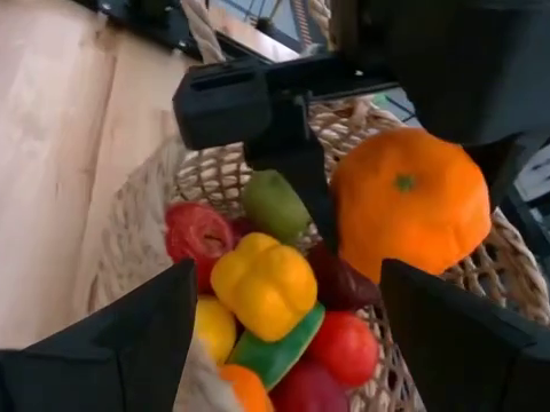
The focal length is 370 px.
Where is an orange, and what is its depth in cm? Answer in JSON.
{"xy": [413, 205], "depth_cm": 16.0}
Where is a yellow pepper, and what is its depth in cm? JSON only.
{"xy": [262, 284], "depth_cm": 26.5}
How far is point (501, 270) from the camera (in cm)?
29.1
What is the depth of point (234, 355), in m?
0.286
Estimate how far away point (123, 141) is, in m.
0.420
